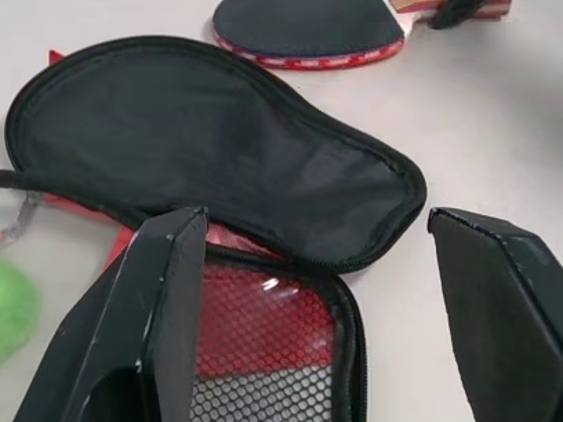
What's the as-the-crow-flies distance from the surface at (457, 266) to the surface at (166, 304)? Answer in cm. Roughly 5.1 cm
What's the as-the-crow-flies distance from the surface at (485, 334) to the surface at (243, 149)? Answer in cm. Roughly 24.8 cm
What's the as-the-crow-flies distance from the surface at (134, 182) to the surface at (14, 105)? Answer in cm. Roughly 11.9 cm
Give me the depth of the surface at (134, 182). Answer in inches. Roughly 11.7 in
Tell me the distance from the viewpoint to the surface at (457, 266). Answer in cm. Roughly 9.4 cm
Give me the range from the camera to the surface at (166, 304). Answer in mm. Roughly 68 mm
